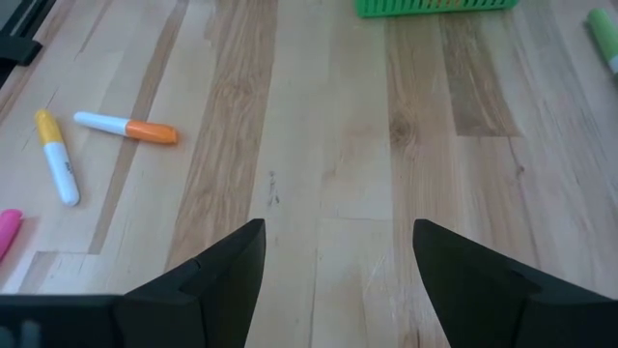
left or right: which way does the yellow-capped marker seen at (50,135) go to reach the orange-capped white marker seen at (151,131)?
right

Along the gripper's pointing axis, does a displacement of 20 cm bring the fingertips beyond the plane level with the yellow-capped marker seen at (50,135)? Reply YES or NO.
YES

